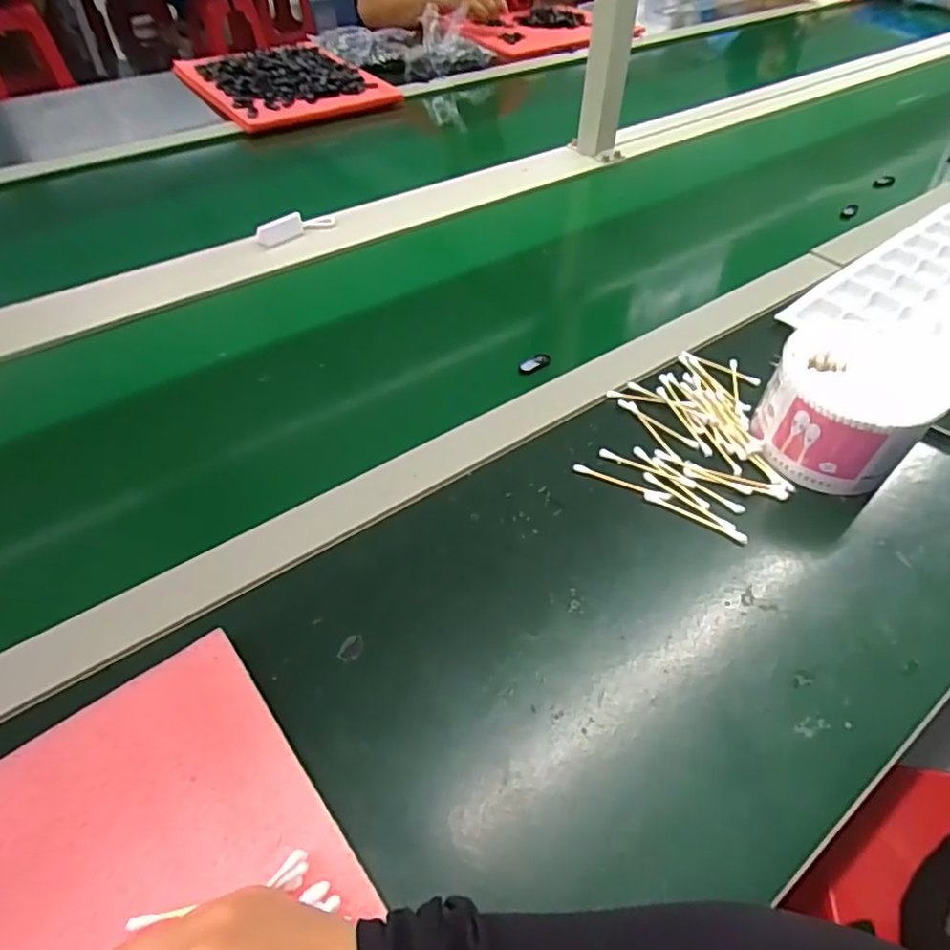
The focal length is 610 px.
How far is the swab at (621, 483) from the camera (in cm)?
44.6
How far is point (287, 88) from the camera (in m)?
0.978
